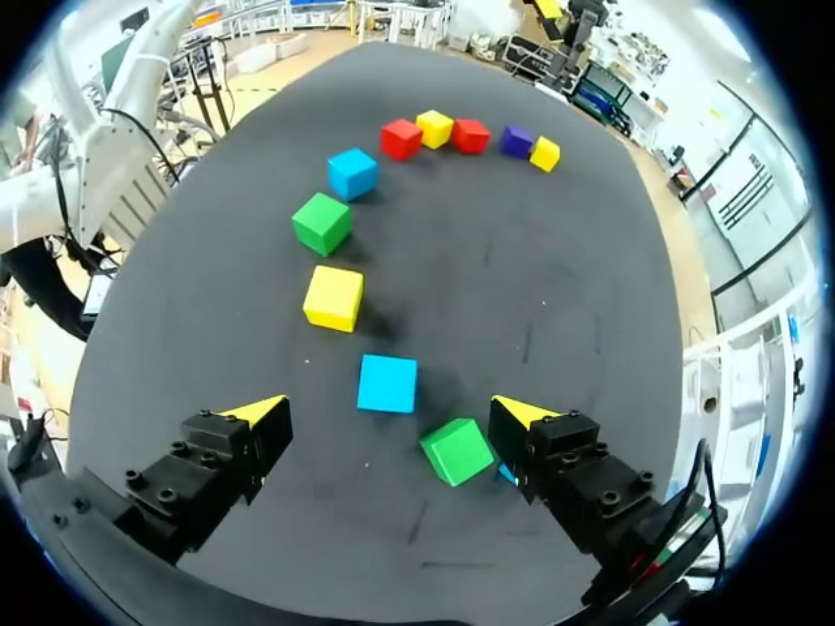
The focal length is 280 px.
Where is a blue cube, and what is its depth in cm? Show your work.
Position in the image: (386, 377)
Opposite edges: (359, 381), (415, 387)
Size in pixels = √((415 - 359)² + (387 - 381)²) = 56 px
Physical size ≈ 3.0 cm
Depth = focal length × physical size / size in pixels = 280 × 3.0 / 56 = 15.0 cm
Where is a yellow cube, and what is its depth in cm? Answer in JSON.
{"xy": [334, 292], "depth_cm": 16.0}
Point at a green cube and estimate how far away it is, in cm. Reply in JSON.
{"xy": [457, 449], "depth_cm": 13.6}
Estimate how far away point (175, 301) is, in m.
0.170
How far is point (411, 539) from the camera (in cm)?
13.5
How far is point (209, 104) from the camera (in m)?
1.377
